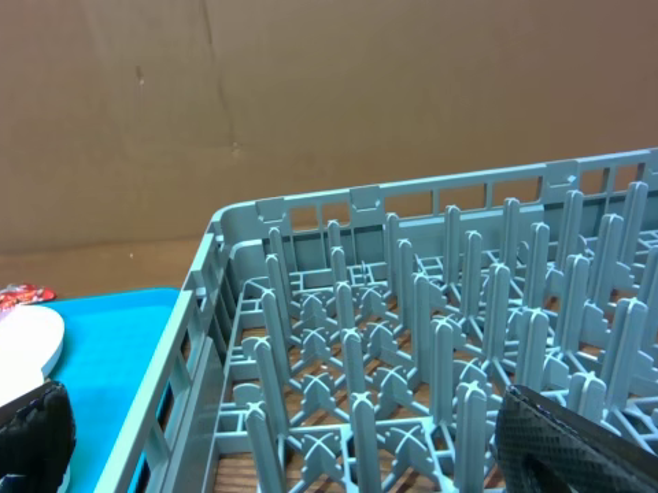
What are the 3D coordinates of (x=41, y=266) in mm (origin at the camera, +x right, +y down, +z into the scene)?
(-425, 30, 615)

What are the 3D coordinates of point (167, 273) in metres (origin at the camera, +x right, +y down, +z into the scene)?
(-0.206, 0.034, 0.549)

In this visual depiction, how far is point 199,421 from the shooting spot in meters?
0.269

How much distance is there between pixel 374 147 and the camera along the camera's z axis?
0.579 meters

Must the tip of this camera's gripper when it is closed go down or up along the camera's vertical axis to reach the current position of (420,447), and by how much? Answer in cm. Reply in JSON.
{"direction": "down", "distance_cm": 8.0}

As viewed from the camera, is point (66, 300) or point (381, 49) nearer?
point (66, 300)

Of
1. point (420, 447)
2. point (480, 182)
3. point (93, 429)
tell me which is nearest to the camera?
point (420, 447)

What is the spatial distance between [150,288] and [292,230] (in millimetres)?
203

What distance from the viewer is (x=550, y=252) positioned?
472 mm

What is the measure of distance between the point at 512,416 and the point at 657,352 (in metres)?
0.314

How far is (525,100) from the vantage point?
551 millimetres

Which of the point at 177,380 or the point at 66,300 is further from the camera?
the point at 66,300

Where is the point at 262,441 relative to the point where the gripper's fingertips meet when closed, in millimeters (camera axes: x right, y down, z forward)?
(-23, 63, 125)

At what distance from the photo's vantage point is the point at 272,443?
22.2 cm

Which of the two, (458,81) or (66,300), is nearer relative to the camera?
(66,300)

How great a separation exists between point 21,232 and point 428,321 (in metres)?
0.651

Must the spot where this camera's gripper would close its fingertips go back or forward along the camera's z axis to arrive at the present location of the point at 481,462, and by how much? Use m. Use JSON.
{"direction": "forward", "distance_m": 0.138}

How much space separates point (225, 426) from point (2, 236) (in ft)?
1.915

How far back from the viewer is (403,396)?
309 mm

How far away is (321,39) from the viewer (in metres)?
0.522

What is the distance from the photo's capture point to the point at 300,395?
13.10 inches

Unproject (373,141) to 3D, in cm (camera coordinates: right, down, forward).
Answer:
(5.5, -13.4, 57.6)

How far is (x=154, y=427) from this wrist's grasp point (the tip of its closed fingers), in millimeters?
153

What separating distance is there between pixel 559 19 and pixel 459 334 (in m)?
0.388

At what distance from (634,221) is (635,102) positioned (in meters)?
0.223

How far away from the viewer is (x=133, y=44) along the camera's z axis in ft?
1.722

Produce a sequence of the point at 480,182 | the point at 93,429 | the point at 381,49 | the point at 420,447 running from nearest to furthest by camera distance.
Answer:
1. the point at 420,447
2. the point at 93,429
3. the point at 480,182
4. the point at 381,49
